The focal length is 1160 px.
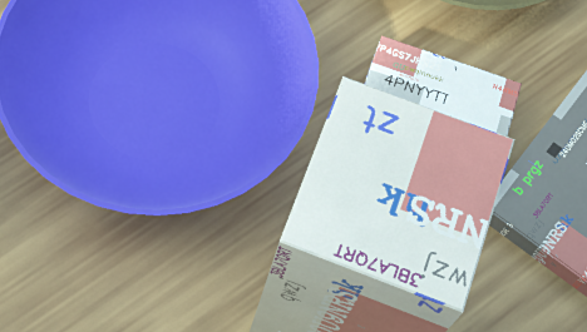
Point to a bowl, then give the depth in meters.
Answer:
(154,70), 0.666 meters

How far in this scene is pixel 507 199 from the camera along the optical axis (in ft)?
2.128

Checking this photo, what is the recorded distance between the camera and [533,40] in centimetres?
71.0

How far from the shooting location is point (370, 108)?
1.526 ft

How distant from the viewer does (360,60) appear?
2.264 ft

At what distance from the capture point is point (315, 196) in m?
0.447

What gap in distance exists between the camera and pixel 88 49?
0.663 meters

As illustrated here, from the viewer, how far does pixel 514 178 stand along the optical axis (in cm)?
65.5

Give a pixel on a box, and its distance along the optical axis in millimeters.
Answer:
(376, 246), 442 millimeters

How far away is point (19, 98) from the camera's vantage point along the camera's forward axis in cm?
61.9
